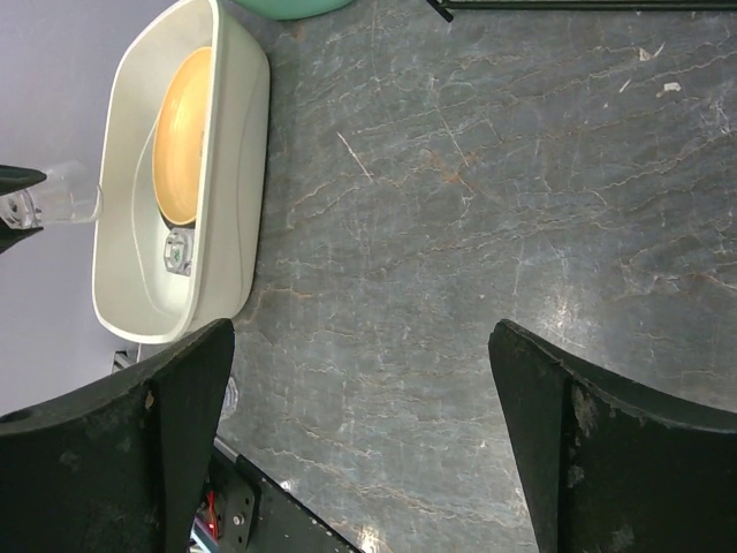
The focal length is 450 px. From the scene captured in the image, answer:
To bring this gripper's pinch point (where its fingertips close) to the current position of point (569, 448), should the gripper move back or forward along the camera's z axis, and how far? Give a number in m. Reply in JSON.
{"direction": "back", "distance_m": 0.056}

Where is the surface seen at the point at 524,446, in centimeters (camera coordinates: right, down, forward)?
(4.2, 4.5, 11.9)

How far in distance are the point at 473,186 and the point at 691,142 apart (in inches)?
4.90

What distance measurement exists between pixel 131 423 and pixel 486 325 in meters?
0.25

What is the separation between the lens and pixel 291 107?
1.492 feet

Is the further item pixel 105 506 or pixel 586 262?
pixel 586 262

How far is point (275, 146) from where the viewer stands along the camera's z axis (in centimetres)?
46.8

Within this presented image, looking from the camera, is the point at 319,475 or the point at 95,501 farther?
the point at 319,475

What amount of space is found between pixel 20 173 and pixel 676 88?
19.69 inches

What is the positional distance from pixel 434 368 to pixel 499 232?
0.10 m

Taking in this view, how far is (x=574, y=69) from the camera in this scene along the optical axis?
272 mm

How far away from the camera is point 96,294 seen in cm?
56.6

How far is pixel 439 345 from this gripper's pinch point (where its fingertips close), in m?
0.18

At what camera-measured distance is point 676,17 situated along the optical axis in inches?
9.38

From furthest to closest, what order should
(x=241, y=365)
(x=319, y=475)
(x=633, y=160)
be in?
(x=241, y=365) → (x=319, y=475) → (x=633, y=160)

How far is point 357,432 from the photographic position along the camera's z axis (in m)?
0.36

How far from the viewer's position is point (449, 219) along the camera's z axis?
0.32 m

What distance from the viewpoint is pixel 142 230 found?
613mm

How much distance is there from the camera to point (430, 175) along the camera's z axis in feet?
1.10

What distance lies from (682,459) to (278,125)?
0.47 m

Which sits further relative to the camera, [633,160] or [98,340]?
[98,340]

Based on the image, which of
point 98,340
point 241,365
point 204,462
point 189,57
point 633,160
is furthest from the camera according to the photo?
point 98,340

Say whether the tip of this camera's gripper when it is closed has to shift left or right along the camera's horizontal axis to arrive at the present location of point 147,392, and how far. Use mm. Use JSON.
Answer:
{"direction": "left", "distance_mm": 43}

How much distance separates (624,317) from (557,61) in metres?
0.16

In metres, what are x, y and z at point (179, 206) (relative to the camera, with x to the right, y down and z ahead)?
(-0.225, -0.085, 0.539)

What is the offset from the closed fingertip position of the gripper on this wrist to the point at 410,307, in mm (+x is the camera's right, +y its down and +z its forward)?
(35, 4, 190)

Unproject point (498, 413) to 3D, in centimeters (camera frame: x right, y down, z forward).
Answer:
(8.4, 8.7, 28.7)
